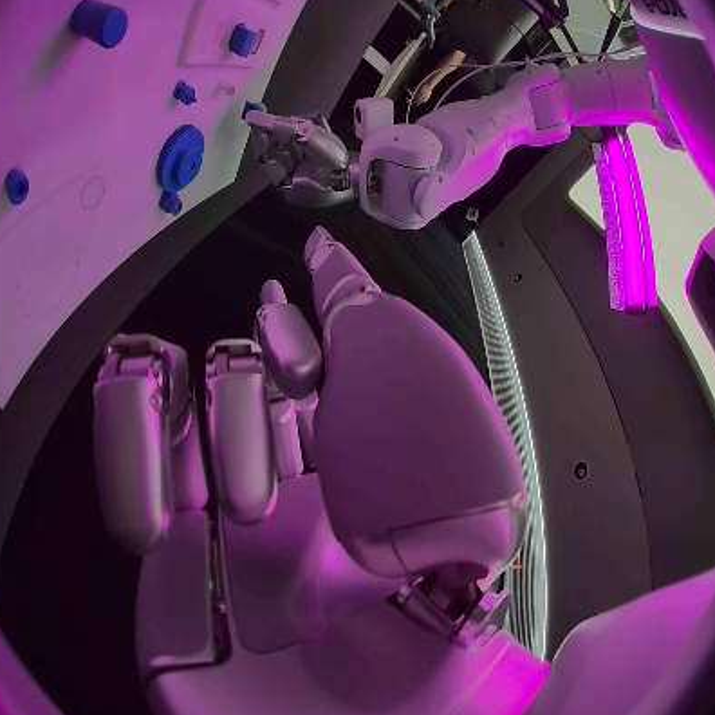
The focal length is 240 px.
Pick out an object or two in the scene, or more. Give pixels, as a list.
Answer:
- board (24, 282)

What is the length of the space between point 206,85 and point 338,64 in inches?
15.53

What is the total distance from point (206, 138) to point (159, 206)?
82mm

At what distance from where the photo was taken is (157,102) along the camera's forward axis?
0.346 feet

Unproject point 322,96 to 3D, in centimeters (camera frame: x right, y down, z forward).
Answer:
(-7.4, -47.8, 42.7)

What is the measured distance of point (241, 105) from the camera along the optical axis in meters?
0.209

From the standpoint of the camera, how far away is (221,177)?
0.911 ft

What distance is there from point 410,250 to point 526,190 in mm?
1869

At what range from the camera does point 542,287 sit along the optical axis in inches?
64.89

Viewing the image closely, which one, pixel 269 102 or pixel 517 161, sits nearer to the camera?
pixel 269 102

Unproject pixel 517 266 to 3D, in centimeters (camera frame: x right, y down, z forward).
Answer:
(153.4, -65.8, 198.5)

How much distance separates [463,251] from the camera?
2893 millimetres

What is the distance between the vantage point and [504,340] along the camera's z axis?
1825 mm

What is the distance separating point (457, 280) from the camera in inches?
87.50

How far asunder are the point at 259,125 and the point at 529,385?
1870mm

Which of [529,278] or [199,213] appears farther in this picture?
[529,278]

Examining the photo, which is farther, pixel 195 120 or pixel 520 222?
pixel 520 222

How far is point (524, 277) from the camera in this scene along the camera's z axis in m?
1.865
